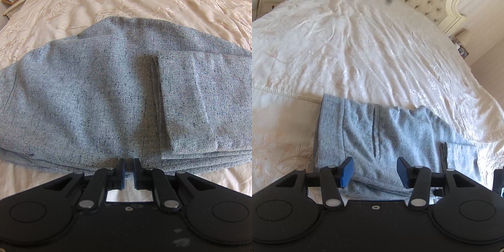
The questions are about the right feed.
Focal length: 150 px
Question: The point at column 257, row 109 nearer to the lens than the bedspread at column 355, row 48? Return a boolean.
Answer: true

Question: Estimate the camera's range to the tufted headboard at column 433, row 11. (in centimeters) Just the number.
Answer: 134.5

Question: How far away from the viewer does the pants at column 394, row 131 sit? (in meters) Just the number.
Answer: 0.291

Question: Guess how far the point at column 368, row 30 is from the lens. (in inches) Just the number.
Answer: 20.7

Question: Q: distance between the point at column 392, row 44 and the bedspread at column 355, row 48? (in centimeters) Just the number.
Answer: 24.1

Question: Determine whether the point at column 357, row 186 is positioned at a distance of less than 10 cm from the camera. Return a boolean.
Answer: false

